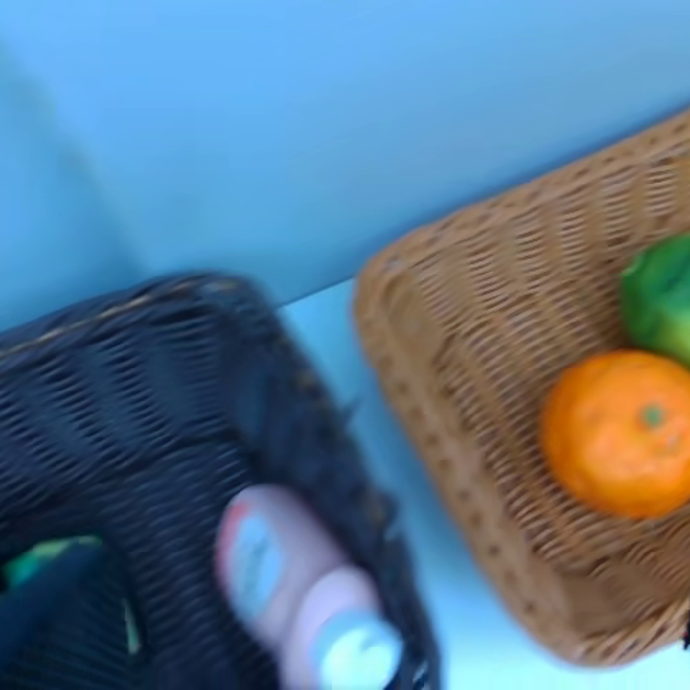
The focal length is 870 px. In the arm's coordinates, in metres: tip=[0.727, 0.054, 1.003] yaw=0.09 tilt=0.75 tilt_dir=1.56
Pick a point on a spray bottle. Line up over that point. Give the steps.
Spray bottle: at (299, 590)
Where the gripper would land: (348, 619)
Gap right in the image ≈ -0.015 m
Gap up in the image ≈ 0.010 m
Image right, in the arm's axes = (cos(yaw), sin(yaw)) = (cos(0.09), sin(0.09)) = (0.996, 0.090)
Image up, in the arm's axes = (-sin(yaw), cos(yaw)) = (-0.090, 0.996)
Move = gap right × image right + gap up × image up = -0.015 × (0.996, 0.090) + 0.010 × (-0.090, 0.996) = (-0.016, 0.009) m
New position = tip + move = (0.727, 0.054) + (-0.016, 0.009) = (0.711, 0.063) m
Length of the move = √((-0.016)² + 0.009²) = 0.018 m
Lined up already (within 0.02 m)? 0.018 < 0.02, so yes
